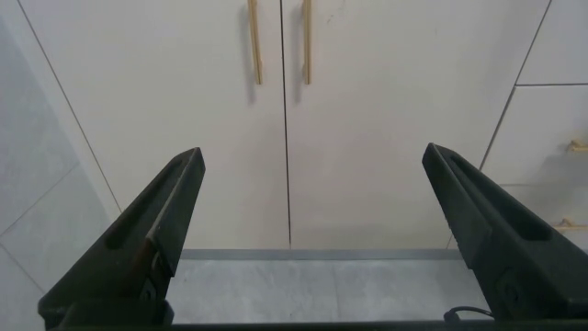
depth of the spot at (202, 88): 502 mm
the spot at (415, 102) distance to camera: 512 mm
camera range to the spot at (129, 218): 85 mm
